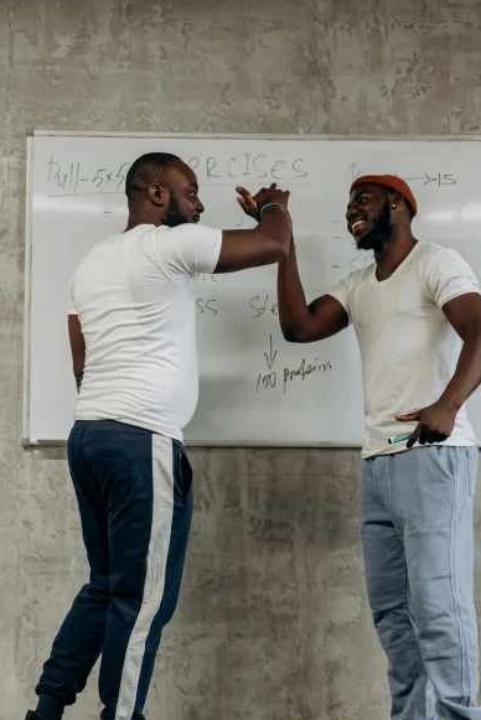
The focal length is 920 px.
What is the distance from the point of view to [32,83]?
2799 millimetres

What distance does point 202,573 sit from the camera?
8.88 ft

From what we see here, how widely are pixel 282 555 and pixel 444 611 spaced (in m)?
0.62

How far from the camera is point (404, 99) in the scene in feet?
9.25

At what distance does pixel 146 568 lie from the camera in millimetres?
2135

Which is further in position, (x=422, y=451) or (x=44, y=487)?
(x=44, y=487)

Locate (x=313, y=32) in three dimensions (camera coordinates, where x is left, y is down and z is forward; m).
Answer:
(-0.22, -1.00, 2.83)

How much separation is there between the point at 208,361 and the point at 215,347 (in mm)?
45

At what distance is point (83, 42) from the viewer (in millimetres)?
2813

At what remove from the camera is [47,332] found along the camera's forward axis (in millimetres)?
2731

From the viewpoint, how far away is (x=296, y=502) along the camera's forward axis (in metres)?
2.73

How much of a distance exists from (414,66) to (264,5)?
1.62ft

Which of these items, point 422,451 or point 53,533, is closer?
point 422,451

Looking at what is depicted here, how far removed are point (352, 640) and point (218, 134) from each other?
5.09ft

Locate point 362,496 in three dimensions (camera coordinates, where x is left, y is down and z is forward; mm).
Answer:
(-327, 365, 2465)

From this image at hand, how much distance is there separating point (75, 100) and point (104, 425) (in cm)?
113

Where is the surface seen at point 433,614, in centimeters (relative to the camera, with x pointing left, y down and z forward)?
(-46, 61, 221)

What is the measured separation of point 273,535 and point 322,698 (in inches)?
19.2

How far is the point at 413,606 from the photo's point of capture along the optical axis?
2.27 meters

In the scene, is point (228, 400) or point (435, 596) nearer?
point (435, 596)

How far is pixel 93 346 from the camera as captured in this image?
2.28 m
